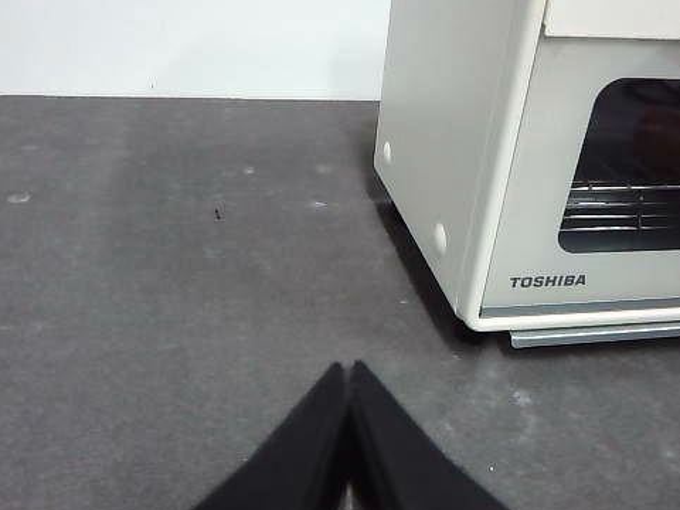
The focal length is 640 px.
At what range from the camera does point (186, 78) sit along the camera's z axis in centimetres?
70.7

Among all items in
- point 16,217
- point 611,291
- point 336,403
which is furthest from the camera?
point 16,217

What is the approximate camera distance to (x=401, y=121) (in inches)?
16.70

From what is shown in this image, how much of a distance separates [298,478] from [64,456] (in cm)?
23.9

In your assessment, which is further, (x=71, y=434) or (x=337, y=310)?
(x=337, y=310)

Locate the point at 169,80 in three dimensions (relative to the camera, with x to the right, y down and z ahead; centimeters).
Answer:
(-18.8, -19.3, 70.5)

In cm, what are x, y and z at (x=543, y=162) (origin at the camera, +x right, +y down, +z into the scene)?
(9.2, -4.2, 28.8)

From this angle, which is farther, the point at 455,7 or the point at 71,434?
the point at 455,7

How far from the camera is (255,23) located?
26.93 inches

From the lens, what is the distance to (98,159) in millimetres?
557

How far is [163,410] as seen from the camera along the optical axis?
30.9 cm

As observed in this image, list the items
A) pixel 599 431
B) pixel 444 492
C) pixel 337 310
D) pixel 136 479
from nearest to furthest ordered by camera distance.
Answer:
pixel 444 492, pixel 136 479, pixel 599 431, pixel 337 310

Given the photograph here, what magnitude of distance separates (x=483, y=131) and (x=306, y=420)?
8.84 inches

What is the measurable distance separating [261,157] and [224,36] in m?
0.19

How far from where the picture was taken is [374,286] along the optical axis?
0.41 m

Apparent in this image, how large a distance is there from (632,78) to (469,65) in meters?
0.07

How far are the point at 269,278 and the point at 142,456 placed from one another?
0.15 metres

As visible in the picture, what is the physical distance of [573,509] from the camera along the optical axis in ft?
0.91

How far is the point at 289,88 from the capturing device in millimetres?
730

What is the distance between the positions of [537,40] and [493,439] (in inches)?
7.13

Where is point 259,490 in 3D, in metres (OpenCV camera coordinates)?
(-0.009, 0.028, 0.078)

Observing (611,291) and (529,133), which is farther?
(611,291)

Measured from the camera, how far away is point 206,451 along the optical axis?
0.29m
